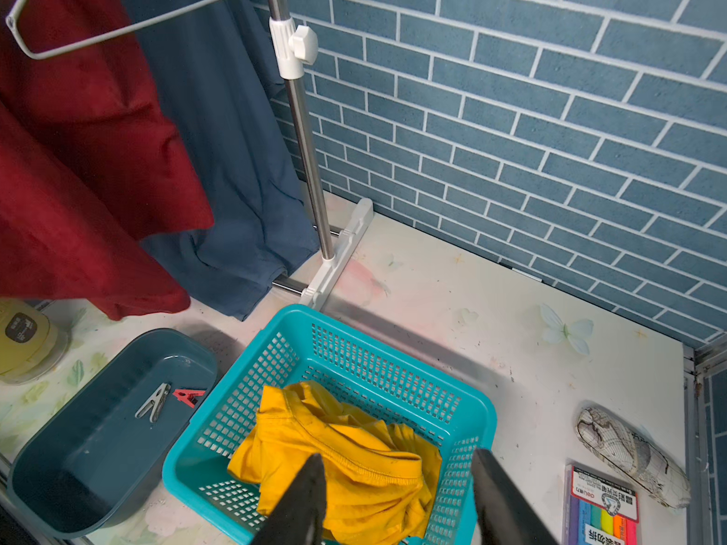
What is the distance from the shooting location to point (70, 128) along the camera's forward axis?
0.36 m

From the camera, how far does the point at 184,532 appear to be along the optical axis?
43.0 cm

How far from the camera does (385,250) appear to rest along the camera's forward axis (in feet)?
2.31

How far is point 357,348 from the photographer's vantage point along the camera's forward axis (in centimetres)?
47.9

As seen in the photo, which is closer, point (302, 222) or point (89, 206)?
point (89, 206)

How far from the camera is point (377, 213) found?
774 mm

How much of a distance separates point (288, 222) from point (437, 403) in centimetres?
46.3

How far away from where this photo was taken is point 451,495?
389mm

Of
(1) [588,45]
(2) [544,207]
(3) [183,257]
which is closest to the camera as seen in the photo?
(1) [588,45]

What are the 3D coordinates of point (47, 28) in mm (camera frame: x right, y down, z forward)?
(-267, -192, 301)

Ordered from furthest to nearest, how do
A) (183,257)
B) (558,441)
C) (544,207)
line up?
1. (183,257)
2. (544,207)
3. (558,441)

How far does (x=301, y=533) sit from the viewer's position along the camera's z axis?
0.227 ft

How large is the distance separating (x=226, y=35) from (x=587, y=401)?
0.83 meters

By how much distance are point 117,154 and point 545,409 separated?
691 mm

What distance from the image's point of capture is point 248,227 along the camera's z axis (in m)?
0.67

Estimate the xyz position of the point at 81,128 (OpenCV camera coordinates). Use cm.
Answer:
(-29.4, -14.1, 36.4)

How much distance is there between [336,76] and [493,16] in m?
0.30

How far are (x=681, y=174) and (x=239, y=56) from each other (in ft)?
2.33

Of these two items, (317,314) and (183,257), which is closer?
(317,314)

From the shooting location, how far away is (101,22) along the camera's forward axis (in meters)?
0.33

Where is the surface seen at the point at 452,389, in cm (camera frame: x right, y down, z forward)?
(12.6, 15.4, 42.5)

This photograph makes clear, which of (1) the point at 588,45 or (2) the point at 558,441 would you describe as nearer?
(1) the point at 588,45

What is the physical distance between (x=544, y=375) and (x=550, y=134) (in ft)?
1.24
